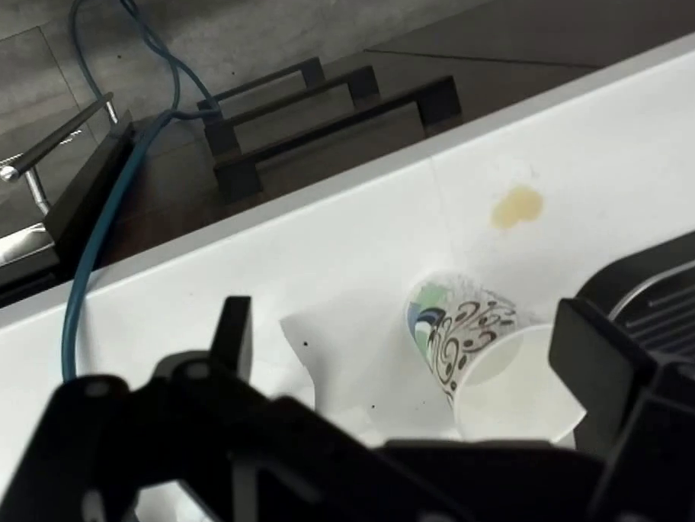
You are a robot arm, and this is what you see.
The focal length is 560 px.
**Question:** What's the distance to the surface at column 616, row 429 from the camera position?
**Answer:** 0.134 m

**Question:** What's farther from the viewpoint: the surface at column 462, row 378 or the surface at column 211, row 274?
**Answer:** the surface at column 211, row 274

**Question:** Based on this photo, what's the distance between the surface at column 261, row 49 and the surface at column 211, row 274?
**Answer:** 0.913 m

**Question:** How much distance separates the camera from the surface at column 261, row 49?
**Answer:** 1.156 m

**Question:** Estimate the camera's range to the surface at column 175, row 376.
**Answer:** 0.110 m

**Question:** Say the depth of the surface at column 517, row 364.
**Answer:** 0.388 m

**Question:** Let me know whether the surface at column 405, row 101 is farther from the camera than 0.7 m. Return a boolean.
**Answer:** false

